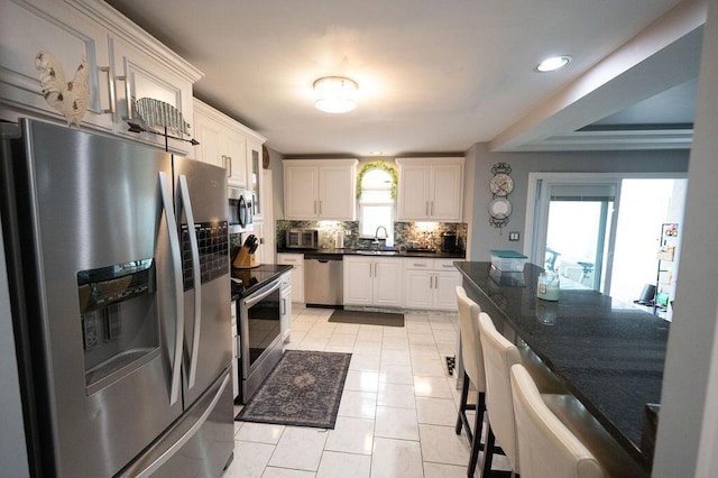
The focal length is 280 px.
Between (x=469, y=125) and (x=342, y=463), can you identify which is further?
(x=469, y=125)

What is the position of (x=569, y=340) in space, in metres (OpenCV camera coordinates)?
(0.90, 0.43, 1.21)

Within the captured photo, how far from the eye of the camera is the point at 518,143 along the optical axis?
317 cm

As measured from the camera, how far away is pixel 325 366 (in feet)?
9.45

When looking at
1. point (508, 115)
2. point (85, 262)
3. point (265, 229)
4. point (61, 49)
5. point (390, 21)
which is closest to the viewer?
point (85, 262)

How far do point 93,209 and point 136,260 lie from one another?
0.72 ft

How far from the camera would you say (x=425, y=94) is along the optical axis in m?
2.25

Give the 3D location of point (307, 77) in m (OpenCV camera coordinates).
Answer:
(-0.35, -1.11, 1.97)

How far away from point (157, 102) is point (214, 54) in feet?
1.76

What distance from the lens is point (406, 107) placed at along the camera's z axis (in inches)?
99.7

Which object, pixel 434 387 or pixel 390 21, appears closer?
pixel 390 21

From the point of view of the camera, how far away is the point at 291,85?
82.6 inches

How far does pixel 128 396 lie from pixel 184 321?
0.31 meters

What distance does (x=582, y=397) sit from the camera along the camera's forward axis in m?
0.86

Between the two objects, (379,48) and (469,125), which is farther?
(469,125)

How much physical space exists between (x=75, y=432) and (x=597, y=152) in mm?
5109

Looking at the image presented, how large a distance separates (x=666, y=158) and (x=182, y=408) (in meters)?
5.46

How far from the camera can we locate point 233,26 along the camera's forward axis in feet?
4.70

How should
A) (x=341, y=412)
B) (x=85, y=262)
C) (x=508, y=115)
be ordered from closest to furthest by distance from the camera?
(x=85, y=262) < (x=341, y=412) < (x=508, y=115)

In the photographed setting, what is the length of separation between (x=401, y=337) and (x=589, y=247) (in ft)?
9.35

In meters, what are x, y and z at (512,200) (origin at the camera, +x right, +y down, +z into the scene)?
(2.05, -0.52, 3.81)

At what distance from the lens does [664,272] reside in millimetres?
4375

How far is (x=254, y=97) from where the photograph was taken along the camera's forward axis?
7.62ft
